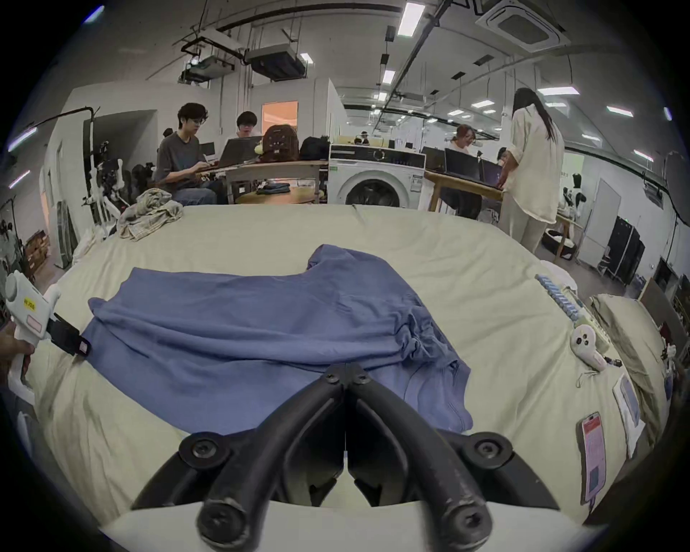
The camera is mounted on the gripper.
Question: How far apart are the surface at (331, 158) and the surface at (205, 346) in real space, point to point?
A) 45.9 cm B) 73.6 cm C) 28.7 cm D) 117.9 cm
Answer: D)

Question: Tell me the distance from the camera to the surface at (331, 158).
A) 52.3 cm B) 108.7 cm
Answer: B)

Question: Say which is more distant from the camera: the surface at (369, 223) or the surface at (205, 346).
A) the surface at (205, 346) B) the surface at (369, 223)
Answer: B)

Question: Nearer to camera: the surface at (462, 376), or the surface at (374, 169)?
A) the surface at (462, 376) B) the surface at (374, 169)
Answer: A)

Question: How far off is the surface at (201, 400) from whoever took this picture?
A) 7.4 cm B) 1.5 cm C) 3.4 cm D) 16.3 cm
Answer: D)

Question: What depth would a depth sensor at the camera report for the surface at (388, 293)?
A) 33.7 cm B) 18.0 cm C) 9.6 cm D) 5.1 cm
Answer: A)

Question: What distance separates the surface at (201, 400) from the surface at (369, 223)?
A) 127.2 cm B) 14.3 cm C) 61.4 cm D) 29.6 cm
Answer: C)

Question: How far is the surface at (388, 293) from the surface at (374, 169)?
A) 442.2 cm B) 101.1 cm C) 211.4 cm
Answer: B)

